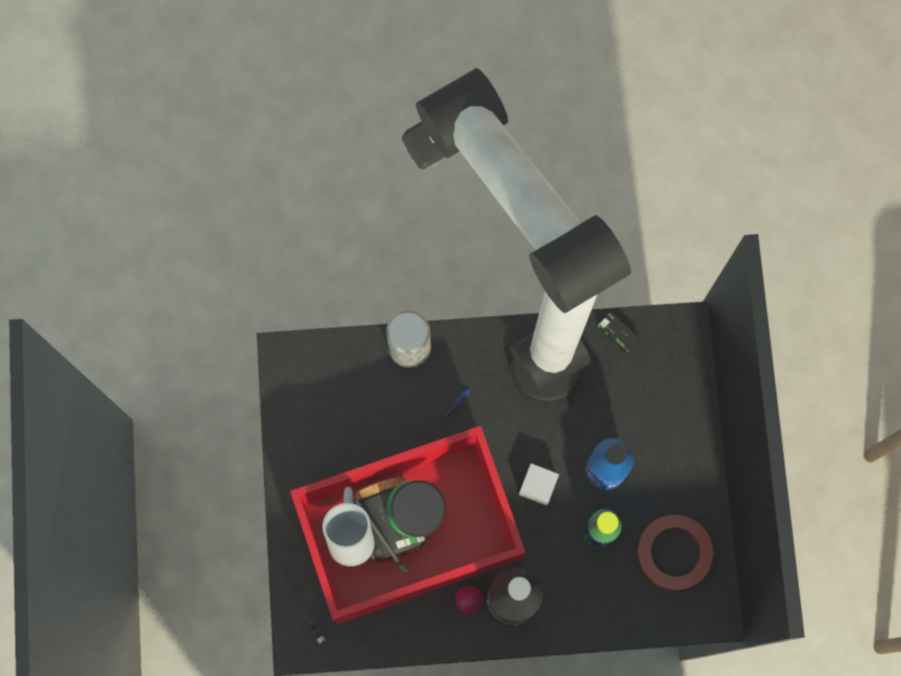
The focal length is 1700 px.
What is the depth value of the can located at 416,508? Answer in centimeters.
252cm
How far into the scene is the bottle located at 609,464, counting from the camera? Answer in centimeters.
251cm
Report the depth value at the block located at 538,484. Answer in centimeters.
261cm
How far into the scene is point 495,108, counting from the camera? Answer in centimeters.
220cm
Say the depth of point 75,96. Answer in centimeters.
359cm
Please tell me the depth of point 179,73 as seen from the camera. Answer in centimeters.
360cm
